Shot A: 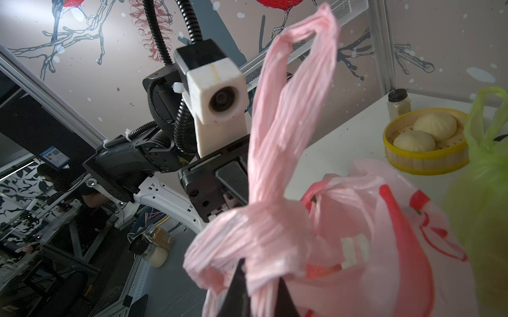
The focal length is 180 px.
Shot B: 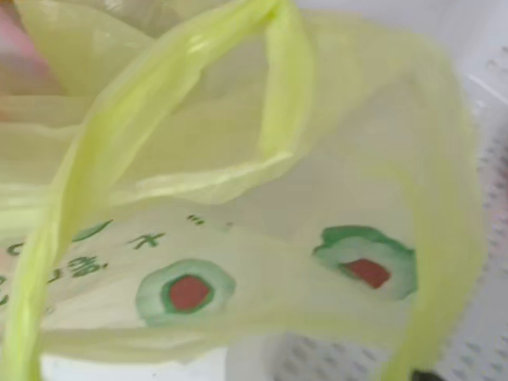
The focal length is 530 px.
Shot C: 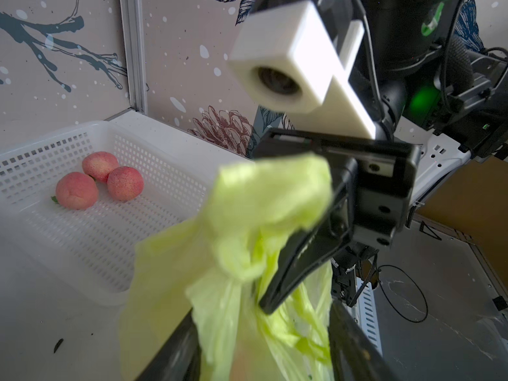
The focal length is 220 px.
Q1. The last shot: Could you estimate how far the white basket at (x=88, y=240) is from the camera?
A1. approximately 42.1 cm

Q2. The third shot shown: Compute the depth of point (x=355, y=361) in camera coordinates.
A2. approximately 6.8 cm

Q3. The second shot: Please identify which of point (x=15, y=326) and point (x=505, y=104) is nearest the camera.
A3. point (x=15, y=326)

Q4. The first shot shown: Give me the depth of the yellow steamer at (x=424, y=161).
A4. approximately 39.9 cm

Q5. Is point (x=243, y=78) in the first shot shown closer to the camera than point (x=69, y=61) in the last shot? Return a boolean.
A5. true

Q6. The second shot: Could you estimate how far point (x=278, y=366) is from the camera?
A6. approximately 34.4 cm

